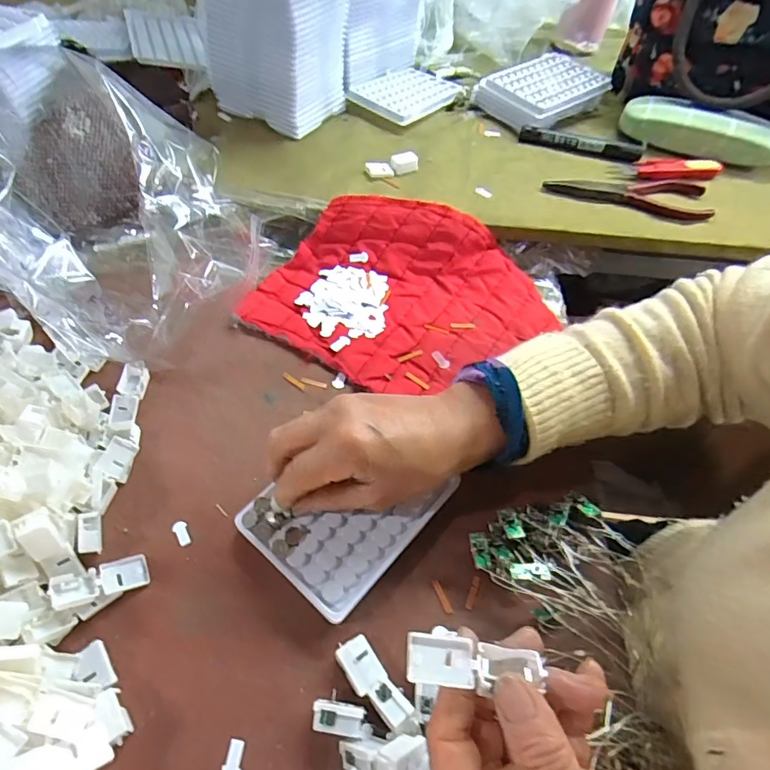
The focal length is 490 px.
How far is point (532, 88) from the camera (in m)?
0.556
